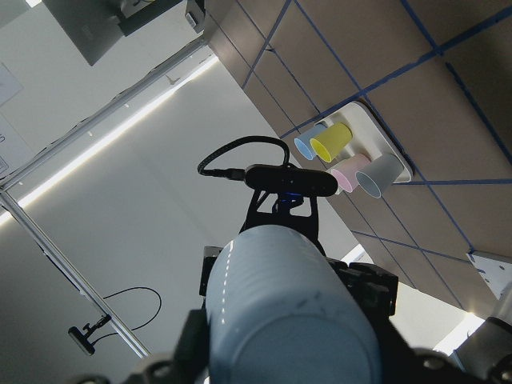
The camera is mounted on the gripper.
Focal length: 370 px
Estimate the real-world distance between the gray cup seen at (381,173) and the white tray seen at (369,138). 10.6 centimetres
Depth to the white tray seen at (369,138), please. 86.8 centimetres
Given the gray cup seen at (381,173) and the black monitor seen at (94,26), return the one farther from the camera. The black monitor
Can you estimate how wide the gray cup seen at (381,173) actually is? 6.4 centimetres
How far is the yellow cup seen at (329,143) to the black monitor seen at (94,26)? 78.6 centimetres
